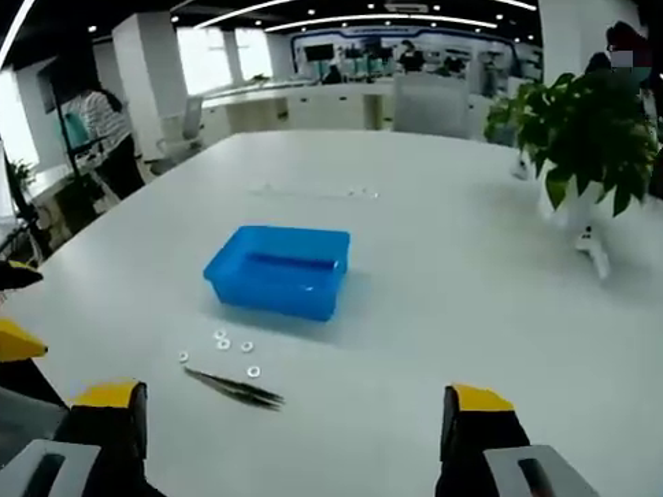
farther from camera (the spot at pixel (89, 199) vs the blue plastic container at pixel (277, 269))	the spot at pixel (89, 199)
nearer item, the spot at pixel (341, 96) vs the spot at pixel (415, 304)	the spot at pixel (415, 304)
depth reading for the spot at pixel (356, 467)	19.6 cm
